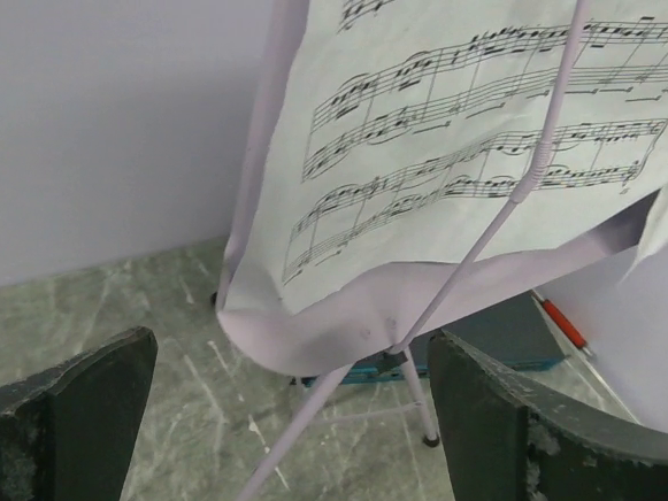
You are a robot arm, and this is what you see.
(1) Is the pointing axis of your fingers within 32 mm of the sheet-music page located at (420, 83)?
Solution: nope
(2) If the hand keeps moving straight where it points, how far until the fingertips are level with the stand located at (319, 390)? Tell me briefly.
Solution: 113 mm ahead.
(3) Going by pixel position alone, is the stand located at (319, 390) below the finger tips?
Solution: Yep.
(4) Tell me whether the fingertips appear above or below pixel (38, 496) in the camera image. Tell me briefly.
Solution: The fingertips appear above pixel (38, 496) in the camera image.
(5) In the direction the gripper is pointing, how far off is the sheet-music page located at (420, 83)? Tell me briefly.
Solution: It's 43 mm.
